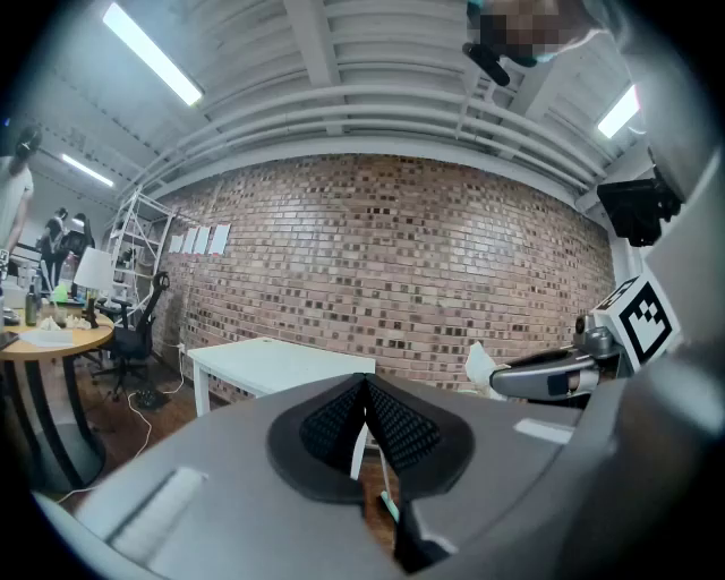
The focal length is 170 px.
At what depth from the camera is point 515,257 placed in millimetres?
1027

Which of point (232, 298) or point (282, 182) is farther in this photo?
point (282, 182)

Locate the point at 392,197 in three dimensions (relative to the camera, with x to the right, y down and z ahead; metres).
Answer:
(0.241, -0.695, 1.188)

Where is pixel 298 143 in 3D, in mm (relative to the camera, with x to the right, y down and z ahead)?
(-644, -1520, 1392)

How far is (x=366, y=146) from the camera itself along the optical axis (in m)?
1.29

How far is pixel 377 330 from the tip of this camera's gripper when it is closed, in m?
0.98

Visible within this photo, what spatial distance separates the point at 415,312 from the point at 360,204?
2.856 ft

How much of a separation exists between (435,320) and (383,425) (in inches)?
41.93

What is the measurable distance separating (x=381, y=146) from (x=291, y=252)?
1.23m

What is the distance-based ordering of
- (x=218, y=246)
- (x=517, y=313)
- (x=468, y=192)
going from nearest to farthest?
(x=517, y=313), (x=468, y=192), (x=218, y=246)

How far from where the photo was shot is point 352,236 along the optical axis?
117.0 cm

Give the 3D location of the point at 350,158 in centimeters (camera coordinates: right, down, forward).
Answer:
(-8.8, -116.4, 128.9)

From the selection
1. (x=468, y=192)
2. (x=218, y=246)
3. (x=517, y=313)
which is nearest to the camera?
(x=517, y=313)

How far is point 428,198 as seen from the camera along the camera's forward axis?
3.807ft

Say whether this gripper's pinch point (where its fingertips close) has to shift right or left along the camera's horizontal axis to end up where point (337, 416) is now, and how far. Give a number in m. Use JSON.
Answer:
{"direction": "left", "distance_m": 0.020}

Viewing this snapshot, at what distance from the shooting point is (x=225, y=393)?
3.323 ft

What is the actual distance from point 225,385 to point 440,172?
8.015 feet

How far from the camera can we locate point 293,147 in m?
1.39

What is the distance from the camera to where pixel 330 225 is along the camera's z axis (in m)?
1.20

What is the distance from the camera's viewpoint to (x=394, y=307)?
1071 millimetres

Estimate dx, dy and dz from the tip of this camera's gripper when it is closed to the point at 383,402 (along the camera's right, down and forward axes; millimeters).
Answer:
(5, 10, -26)

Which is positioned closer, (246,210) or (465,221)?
(465,221)

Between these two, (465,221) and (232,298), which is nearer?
(465,221)

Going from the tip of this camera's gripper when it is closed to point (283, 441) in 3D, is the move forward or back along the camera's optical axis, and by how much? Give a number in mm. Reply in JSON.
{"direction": "back", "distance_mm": 68}

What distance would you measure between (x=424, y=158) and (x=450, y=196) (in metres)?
0.46

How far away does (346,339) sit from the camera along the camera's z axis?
42.30 inches

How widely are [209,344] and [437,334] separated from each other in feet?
6.05
